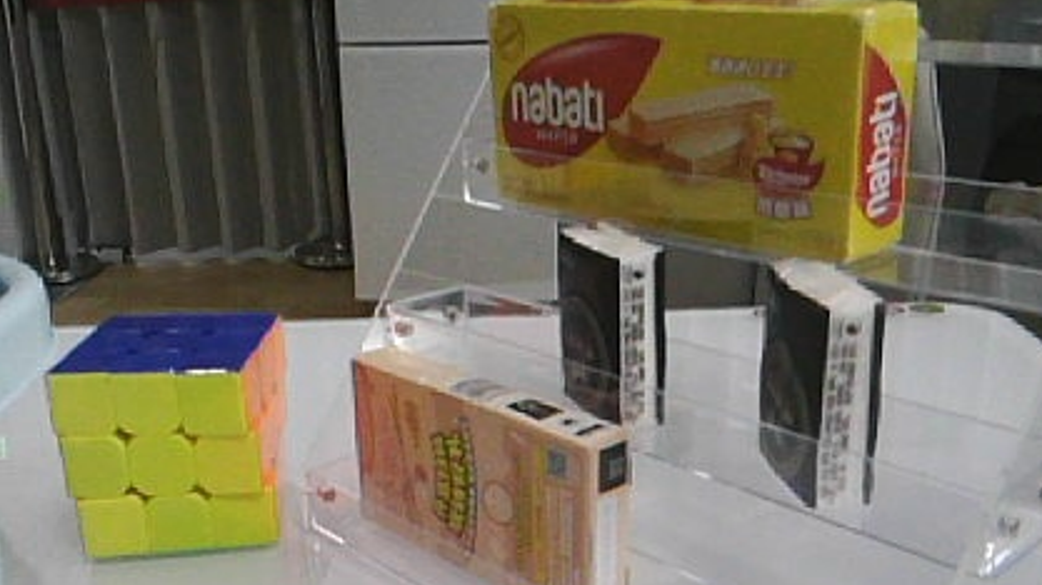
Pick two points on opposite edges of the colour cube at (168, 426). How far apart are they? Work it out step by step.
True size ~ 11.7 cm
Endpoints: (163, 316), (174, 551)
Size in the image = sqrt((174 - 163)**2 + (551 - 316)**2) = 235 px
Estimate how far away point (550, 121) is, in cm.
55.4
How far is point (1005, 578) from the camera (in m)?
0.53
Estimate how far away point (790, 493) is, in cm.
44.0
